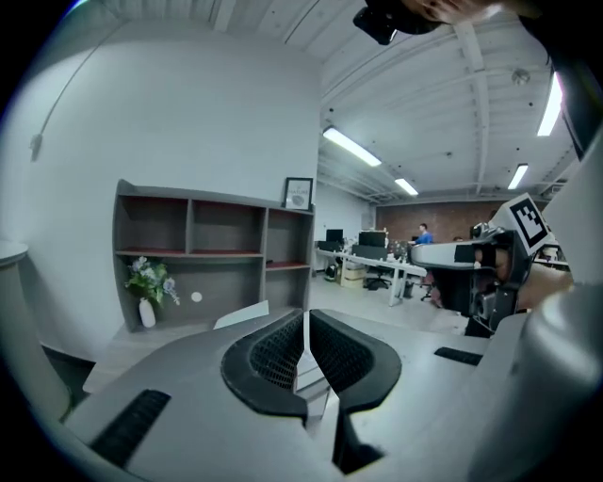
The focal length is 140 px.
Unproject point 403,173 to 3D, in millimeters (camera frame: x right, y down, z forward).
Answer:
(2488, -1687, 2990)

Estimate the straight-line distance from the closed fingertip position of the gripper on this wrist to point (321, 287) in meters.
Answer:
3.046

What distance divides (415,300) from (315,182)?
2.922 m

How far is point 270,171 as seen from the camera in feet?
2.338

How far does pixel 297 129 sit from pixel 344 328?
1.037 meters

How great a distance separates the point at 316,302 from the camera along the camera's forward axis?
2.276 meters

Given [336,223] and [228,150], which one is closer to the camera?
[228,150]

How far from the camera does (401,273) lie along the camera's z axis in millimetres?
3246

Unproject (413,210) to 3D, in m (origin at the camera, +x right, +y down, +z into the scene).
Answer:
(3.601, -0.997, 4.046)

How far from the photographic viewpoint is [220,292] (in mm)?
611

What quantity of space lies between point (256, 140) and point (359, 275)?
3250 mm

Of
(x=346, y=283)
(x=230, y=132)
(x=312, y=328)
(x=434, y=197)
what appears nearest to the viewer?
(x=312, y=328)

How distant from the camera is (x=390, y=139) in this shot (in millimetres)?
1950

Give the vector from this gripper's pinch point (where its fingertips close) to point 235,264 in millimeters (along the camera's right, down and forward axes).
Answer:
(-349, 63, 537)

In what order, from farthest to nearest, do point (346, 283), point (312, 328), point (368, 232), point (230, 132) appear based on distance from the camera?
point (346, 283) > point (368, 232) > point (230, 132) > point (312, 328)

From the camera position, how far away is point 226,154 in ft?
1.903

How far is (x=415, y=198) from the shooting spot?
396.0 cm

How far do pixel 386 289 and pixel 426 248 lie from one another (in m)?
3.441

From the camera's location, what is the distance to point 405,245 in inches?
86.51

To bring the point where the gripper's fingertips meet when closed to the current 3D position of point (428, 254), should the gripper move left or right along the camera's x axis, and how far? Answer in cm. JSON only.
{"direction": "right", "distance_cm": 13.5}

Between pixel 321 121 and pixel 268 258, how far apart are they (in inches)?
89.82

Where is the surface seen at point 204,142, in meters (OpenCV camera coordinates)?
(-0.477, -0.465, 0.514)

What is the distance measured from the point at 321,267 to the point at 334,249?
71.8 cm

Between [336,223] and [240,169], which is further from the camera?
[336,223]

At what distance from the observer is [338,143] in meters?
1.714

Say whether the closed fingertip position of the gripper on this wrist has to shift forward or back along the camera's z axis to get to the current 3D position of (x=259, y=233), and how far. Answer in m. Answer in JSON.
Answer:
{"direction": "forward", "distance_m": 0.549}
